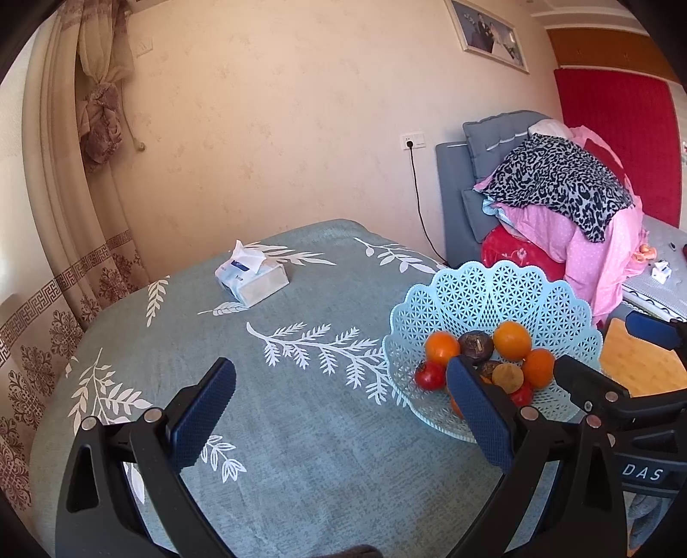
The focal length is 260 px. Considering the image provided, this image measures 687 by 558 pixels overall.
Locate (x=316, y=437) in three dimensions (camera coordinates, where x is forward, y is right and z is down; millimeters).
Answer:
(213, -22, 141)

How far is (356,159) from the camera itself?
125.4 cm

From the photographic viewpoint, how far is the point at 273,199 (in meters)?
1.172

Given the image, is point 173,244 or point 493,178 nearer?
point 173,244

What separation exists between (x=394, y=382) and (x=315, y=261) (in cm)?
36.0

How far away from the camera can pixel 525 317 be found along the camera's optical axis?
0.246 metres

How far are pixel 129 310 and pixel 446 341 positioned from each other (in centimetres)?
64.6

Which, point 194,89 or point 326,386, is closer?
point 326,386

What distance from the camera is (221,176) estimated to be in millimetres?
1032

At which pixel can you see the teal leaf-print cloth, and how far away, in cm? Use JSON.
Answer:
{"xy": [279, 429], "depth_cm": 22.5}

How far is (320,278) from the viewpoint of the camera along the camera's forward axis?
46.2 cm

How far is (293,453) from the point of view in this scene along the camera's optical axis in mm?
200

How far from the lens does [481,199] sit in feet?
4.243

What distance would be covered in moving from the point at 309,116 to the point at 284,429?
1276 millimetres

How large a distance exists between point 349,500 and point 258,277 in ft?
1.156

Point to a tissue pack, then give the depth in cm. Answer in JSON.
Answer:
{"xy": [251, 281], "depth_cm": 41.5}

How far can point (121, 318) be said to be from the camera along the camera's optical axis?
0.459 m

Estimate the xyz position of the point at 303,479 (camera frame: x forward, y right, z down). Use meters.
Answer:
(0.175, -0.031, 0.164)

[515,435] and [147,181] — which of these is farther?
[147,181]
